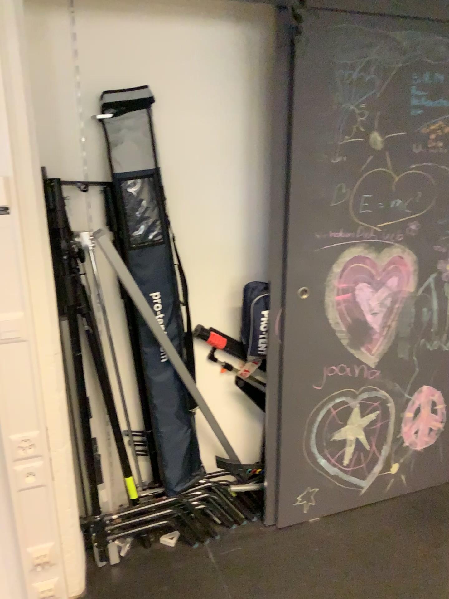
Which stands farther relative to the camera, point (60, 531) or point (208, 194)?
point (208, 194)

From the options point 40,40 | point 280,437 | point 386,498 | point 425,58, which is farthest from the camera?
point 386,498

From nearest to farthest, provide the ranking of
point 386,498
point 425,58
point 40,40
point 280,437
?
1. point 40,40
2. point 425,58
3. point 280,437
4. point 386,498

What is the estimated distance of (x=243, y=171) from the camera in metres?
1.99

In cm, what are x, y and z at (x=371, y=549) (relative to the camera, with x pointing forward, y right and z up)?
(203, 61, -105)

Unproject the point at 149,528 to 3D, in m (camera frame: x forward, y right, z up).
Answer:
(2.06, -0.31, -0.98)

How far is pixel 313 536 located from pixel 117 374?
1.08m

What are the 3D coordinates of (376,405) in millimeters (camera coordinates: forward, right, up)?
(2156, 665, -486)

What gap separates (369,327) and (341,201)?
0.54 meters

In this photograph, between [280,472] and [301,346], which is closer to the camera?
[301,346]

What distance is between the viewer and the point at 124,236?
1.75 meters

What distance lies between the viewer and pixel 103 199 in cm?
184

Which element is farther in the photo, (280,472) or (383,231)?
(280,472)

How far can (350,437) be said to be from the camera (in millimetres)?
2162

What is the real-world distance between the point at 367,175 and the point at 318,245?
32cm

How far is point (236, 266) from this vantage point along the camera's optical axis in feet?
6.86

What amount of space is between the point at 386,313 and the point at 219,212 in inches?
31.3

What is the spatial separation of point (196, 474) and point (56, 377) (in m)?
0.86

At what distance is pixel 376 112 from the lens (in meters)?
1.78

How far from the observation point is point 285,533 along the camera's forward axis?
6.95 feet

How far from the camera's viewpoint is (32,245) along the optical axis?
1.45 meters

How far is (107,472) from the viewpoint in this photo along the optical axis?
2062 mm

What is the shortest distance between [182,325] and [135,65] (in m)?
0.98
